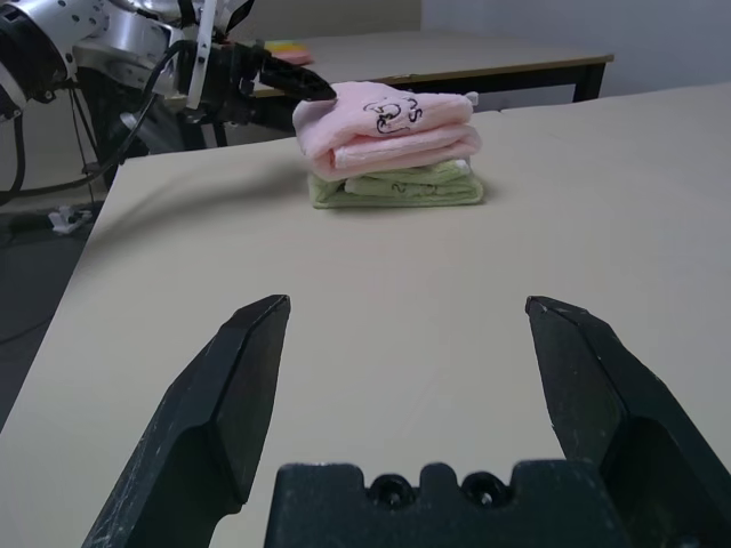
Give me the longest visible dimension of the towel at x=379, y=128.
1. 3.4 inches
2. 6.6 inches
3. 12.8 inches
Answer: 2
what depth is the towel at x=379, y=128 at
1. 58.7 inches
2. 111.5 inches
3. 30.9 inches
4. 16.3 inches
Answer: 4
